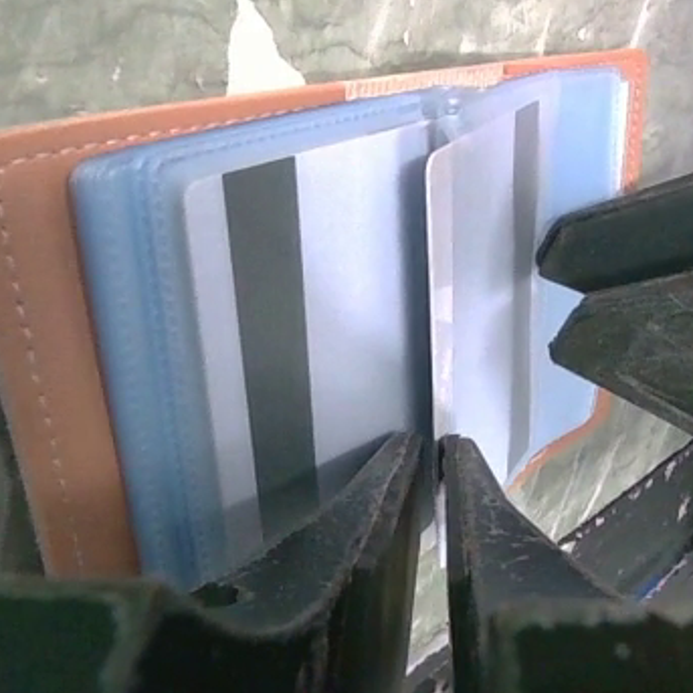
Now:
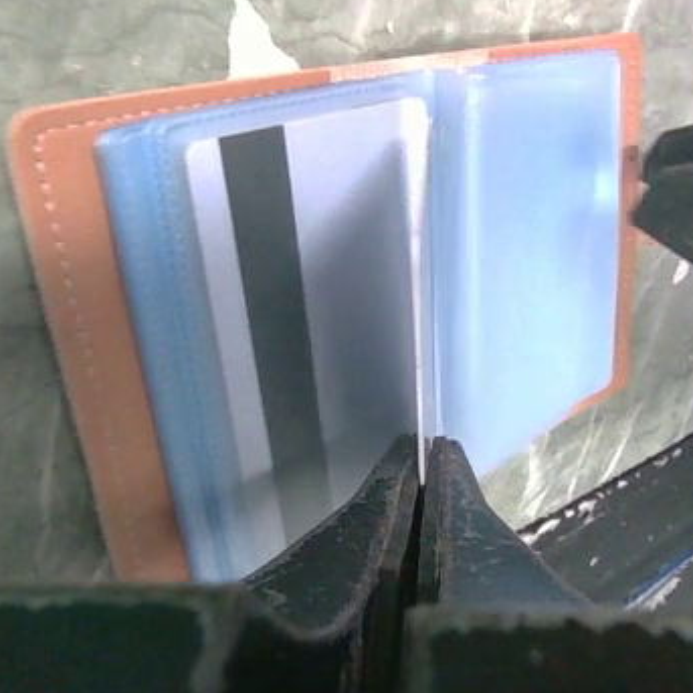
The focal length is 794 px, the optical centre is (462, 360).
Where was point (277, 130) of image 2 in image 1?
[288, 162]
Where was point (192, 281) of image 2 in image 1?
[183, 350]
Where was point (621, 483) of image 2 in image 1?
[598, 521]
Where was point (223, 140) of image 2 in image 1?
[227, 177]
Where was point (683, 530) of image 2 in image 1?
[650, 559]
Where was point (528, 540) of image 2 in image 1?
hidden
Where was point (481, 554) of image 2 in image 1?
on the gripper
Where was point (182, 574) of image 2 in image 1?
hidden
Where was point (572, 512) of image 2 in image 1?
hidden
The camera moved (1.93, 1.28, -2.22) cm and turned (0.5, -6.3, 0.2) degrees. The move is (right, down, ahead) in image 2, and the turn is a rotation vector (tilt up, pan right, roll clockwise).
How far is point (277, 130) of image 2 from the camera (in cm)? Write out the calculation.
Match in image 1: (288, 162)
Lens distortion: small
Corrected for the turn = (288, 162) rotated by (-0.5, 6.3, -0.2) degrees = (377, 173)
Shift in x = 377 - 277 = 100 px
Pixels from centre = 377 - 462 = -85 px
Depth = (focal length * move right - pixels from centre * move ahead) / shift = (794 * 1.93 - (-85) * (-2.22)) / 100 = (1532.42 - 188.7) / 100 = 1343.72 / 100 = 13.4 cm
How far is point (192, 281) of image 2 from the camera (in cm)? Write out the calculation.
Match in image 1: (183, 350)
Lens distortion: small
Corrected for the turn = (183, 350) rotated by (-0.5, 6.3, -0.2) degrees = (278, 358)
Shift in x = 278 - 192 = 86 px
Pixels from centre = 278 - 462 = -184 px
Depth = (focal length * move right - pixels from centre * move ahead) / shift = (794 * 1.93 - (-184) * (-2.22)) / 86 = (1532.42 - 408.48) / 86 = 1123.94 / 86 = 13.1 cm
